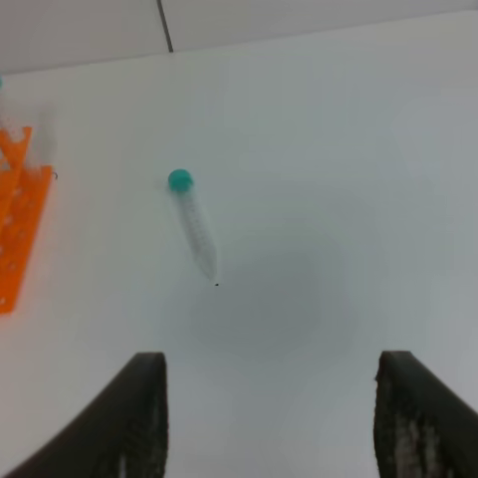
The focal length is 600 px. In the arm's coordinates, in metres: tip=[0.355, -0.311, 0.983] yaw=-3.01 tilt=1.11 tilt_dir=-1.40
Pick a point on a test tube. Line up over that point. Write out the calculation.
Test tube: pixel (192, 221)
Where the gripper would land: below the picture
Gap right in the picture: about -0.071 m
Gap up in the picture: about 0.291 m
Picture right, in the arm's axes = (cos(yaw), sin(yaw)) = (cos(-3.01), sin(-3.01)) = (-0.991, -0.131)
Picture up, in the arm's axes = (-sin(yaw), cos(yaw)) = (0.131, -0.991)
Move = gap right * picture right + gap up * picture up = -0.071 * (-0.991, -0.131) + 0.291 * (0.131, -0.991) = (0.108, -0.279) m
Target = tip + move = (0.355, -0.311) + (0.108, -0.279) = (0.463, -0.590) m
Length of the move = sqrt(0.108^2 + (-0.279)^2) = 0.299 m
Lined up before the move (within 0.02 m)? 0.299 >= 0.02, so no
